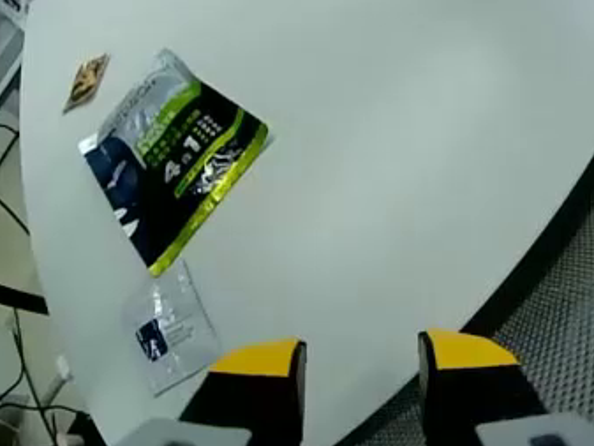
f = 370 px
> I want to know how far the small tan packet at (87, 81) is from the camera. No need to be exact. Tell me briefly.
Close to 340 mm.
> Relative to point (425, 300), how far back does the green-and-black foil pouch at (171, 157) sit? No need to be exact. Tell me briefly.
Looks like 82 mm.
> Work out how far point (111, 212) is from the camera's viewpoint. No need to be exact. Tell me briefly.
Roughly 257 mm from the viewpoint.
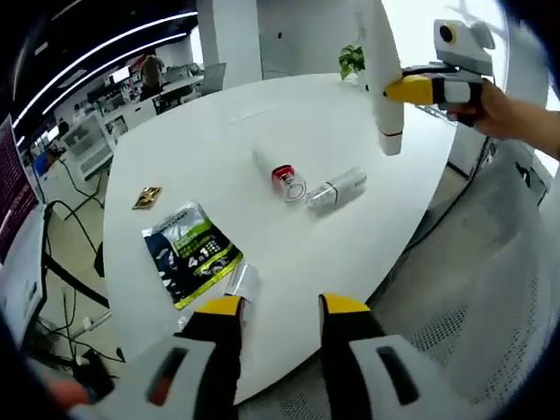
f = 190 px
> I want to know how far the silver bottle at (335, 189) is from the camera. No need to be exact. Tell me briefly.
Close to 288 mm.
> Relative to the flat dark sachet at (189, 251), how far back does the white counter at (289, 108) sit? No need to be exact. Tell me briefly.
Looks like 367 mm.
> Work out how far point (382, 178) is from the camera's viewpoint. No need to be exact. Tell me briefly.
Roughly 347 mm from the viewpoint.
